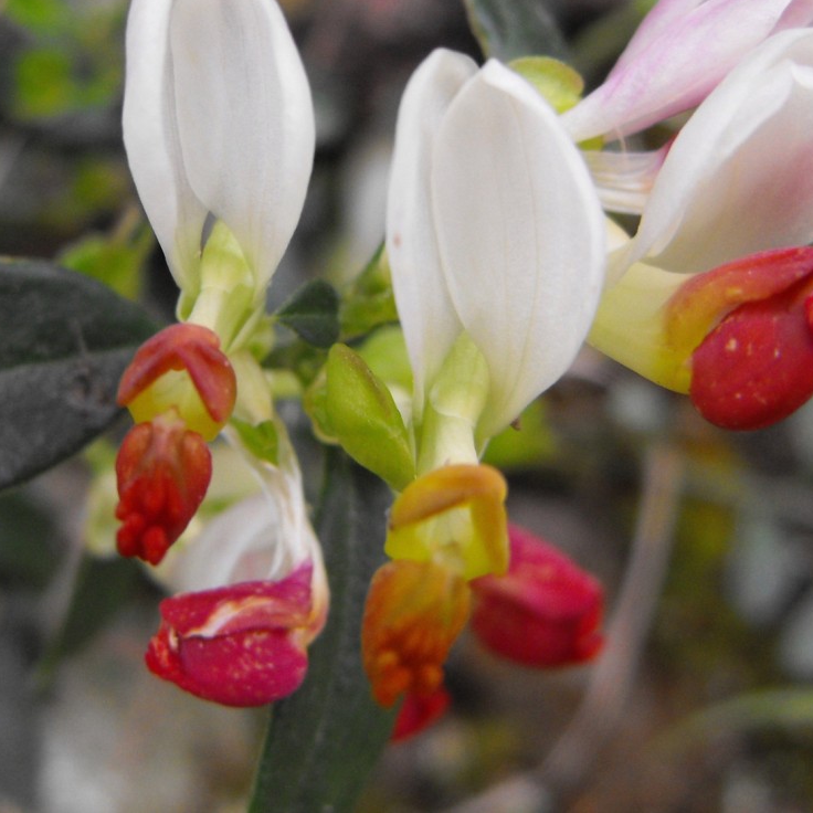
(1) Let me check the distance from the flower cluster near (475, 289) to the pink flower bud near (716, 20). Give it in m. Roughly is fine. Number only.
Solution: 0.01
